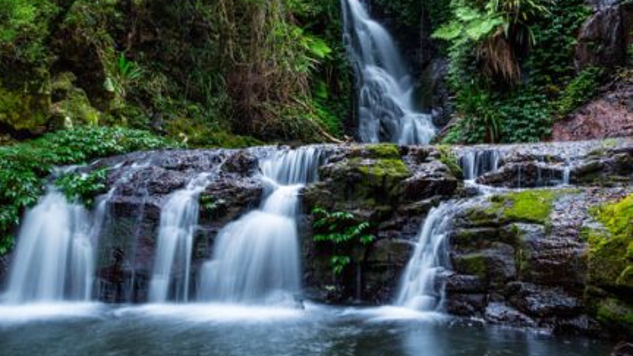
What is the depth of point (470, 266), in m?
4.953
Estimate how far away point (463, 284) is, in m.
4.957
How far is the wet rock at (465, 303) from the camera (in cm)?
489.3
